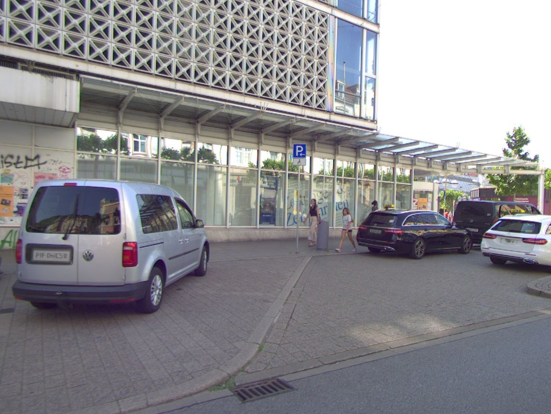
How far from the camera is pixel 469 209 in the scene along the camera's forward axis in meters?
14.9

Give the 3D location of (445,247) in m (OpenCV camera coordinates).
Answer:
(6.34, 1.46, 14.30)

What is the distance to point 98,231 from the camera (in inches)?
191

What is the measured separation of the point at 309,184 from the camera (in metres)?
16.7

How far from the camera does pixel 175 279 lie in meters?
7.43

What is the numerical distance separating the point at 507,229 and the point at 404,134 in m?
6.90

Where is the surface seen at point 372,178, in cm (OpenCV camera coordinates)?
(470, -132, 1875)

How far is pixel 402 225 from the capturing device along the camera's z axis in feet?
38.1

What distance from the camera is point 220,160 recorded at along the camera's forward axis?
1585 centimetres

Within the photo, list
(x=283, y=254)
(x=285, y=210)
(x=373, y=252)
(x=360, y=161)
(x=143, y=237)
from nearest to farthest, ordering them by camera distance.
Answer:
(x=143, y=237) < (x=283, y=254) < (x=373, y=252) < (x=285, y=210) < (x=360, y=161)

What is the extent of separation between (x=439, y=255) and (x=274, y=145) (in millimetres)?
7518

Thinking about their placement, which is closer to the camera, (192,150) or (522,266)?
(522,266)

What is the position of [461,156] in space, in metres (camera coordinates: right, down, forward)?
(9.93, -2.57, 20.52)

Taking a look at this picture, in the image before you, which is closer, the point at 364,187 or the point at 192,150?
the point at 192,150

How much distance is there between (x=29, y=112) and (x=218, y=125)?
593 centimetres

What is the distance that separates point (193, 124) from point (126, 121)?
2.27m

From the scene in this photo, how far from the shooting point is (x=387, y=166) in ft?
63.6

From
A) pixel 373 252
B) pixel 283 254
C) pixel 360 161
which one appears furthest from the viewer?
pixel 360 161

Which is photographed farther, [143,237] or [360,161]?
[360,161]

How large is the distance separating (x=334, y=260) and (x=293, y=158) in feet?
11.4

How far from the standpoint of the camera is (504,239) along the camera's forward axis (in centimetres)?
1047

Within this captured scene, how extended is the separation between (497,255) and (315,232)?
536 centimetres

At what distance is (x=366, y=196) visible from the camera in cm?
1934
